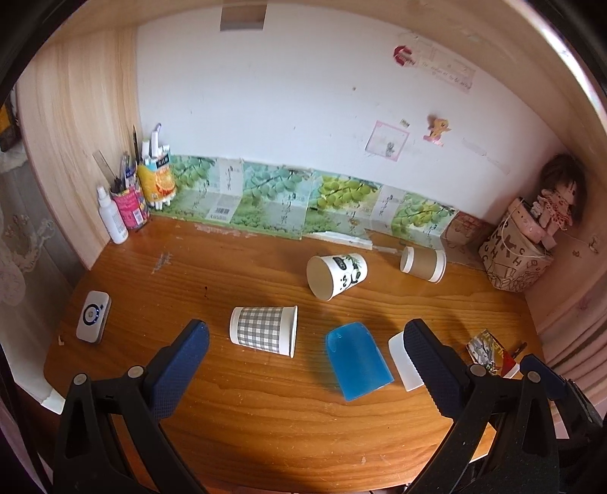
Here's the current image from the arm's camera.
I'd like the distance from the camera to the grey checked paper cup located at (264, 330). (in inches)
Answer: About 11.1 inches.
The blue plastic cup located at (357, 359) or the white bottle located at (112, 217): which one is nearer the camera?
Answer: Going with the blue plastic cup.
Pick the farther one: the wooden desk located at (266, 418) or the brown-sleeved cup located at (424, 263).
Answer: Farther: the brown-sleeved cup
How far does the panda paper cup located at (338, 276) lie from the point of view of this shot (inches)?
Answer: Estimated at 13.8 inches.
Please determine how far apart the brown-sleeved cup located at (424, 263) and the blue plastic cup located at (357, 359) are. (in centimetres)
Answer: They're about 24.0 centimetres apart.
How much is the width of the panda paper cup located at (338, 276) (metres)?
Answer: 0.062 metres
